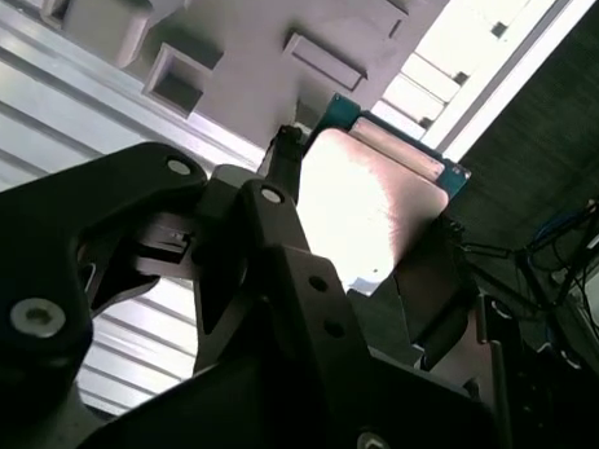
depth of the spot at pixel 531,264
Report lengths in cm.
126.0

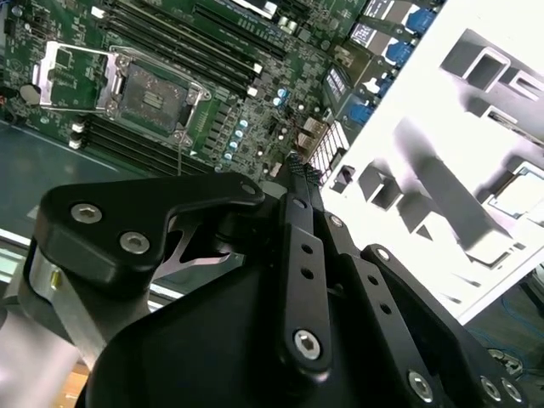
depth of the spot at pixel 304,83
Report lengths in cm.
32.7

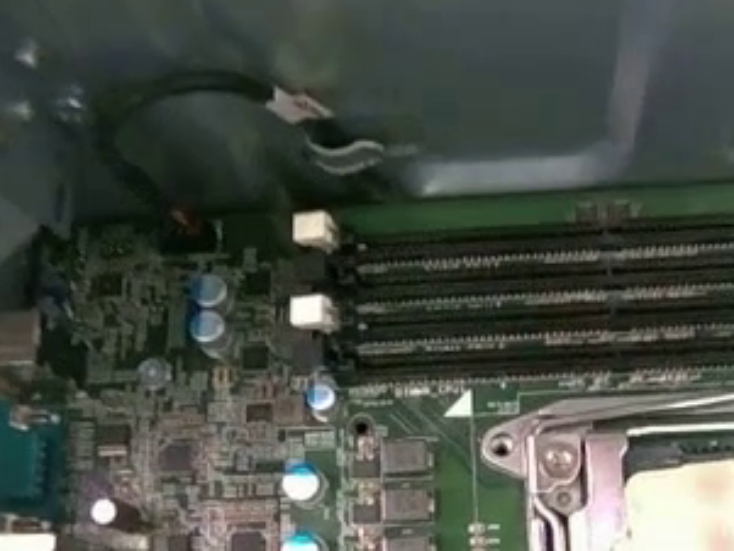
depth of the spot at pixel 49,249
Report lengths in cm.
25.1

